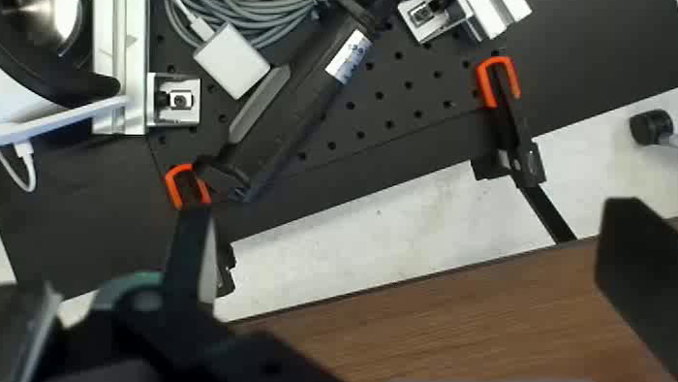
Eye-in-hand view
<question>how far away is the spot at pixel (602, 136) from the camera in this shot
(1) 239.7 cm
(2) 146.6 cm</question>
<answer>2</answer>
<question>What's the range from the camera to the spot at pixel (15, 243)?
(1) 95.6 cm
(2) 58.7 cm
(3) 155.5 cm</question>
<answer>2</answer>
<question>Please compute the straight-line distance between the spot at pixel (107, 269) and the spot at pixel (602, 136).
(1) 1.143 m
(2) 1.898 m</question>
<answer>1</answer>
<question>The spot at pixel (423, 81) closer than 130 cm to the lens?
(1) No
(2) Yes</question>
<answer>2</answer>
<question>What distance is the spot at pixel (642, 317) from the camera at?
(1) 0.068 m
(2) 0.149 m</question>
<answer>2</answer>
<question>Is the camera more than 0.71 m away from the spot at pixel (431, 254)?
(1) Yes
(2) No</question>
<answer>1</answer>
